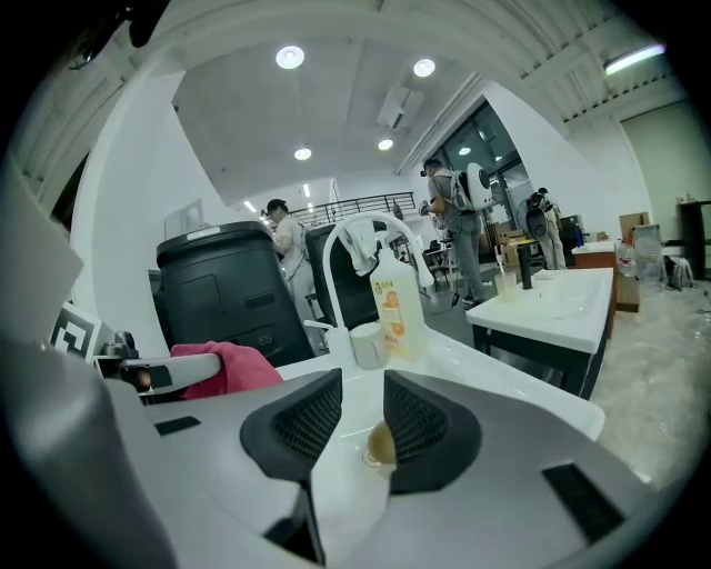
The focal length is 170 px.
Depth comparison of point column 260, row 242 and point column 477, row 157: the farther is point column 477, row 157.
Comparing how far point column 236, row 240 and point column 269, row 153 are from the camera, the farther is point column 269, row 153.
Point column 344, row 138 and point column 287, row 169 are 7.0 ft apart.
